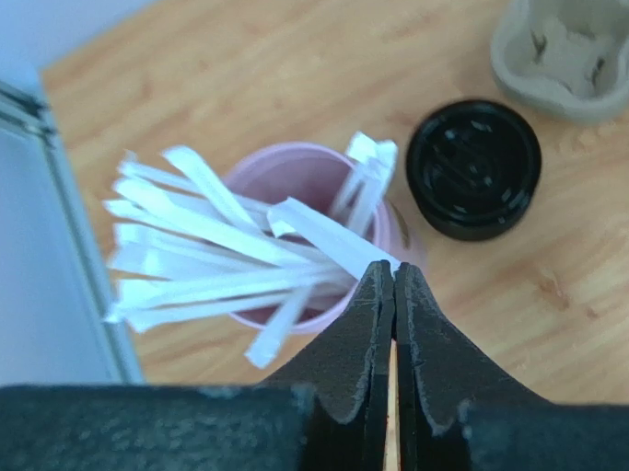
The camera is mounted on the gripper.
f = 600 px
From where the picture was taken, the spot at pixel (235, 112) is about 541 mm away.
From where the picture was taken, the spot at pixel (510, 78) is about 399 mm away.
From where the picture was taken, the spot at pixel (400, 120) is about 487 mm away.
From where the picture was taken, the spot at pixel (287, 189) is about 396 mm away.
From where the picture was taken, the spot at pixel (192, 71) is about 564 mm away.
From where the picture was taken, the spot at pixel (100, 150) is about 581 mm away.
